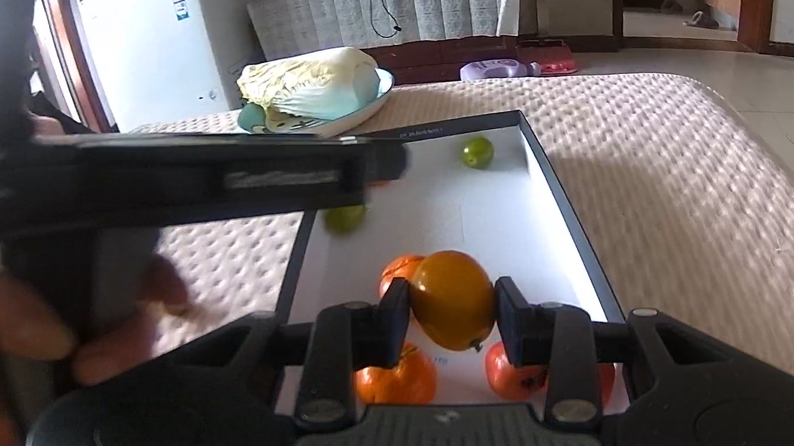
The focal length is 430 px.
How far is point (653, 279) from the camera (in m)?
0.246
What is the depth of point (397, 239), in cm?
31.1
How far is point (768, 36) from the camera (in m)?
1.868
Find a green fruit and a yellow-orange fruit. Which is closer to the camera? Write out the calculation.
Green fruit: at (478, 152), depth ≈ 36.4 cm
Yellow-orange fruit: at (452, 307), depth ≈ 12.3 cm
Depths: 12.3 < 36.4
Closer to the camera: yellow-orange fruit
